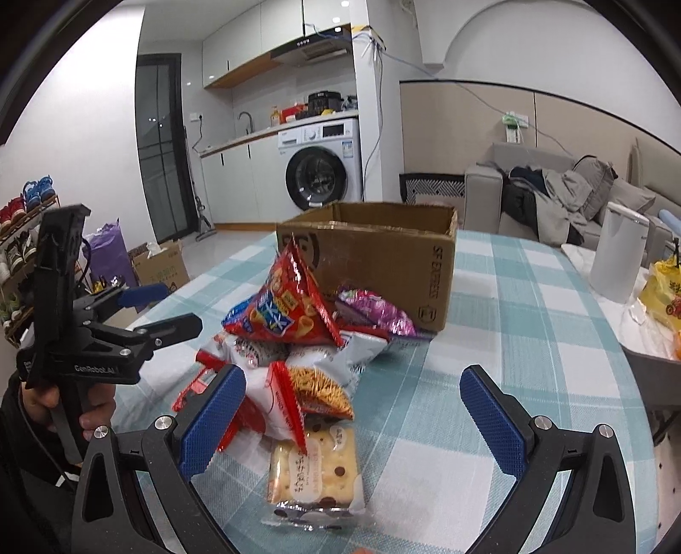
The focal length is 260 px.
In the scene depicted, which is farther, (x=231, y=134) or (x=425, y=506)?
(x=231, y=134)

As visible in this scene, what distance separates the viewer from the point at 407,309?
10.28 inches

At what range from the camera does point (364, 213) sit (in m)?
0.388

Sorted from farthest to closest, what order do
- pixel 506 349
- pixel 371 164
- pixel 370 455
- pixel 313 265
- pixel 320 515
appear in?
pixel 371 164 → pixel 313 265 → pixel 506 349 → pixel 370 455 → pixel 320 515

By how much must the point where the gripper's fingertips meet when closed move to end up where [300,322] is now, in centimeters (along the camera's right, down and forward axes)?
(-3.6, -1.8, 4.5)

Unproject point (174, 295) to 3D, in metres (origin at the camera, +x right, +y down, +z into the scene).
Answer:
(-0.311, 0.001, 0.383)

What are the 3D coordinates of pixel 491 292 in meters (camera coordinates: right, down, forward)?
(0.192, -0.004, 0.325)

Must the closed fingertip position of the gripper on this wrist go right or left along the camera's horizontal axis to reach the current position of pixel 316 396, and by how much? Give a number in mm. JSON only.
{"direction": "left", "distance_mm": 24}

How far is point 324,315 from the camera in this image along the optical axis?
0.570ft

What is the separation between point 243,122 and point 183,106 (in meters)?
0.742

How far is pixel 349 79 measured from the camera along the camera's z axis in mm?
1638

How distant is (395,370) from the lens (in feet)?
0.741

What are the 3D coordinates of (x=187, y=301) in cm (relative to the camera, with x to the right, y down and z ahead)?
(-26.4, 1.1, 36.1)

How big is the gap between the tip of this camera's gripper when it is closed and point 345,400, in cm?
4.2

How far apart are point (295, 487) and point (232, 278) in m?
0.364

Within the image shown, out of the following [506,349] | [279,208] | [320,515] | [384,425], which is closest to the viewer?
[320,515]

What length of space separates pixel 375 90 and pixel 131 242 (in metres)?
1.806

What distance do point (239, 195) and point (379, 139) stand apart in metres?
1.456

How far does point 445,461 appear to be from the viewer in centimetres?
14.6

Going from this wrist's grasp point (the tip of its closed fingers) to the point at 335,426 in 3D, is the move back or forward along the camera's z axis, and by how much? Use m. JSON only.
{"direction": "forward", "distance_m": 0.037}

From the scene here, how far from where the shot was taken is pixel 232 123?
89.51 inches

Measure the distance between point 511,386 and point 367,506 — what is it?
156 millimetres

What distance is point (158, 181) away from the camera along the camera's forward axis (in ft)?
6.049

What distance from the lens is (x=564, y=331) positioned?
23.7 centimetres

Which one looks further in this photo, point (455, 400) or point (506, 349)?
point (506, 349)

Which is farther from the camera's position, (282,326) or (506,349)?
(506,349)

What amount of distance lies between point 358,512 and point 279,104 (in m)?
2.812
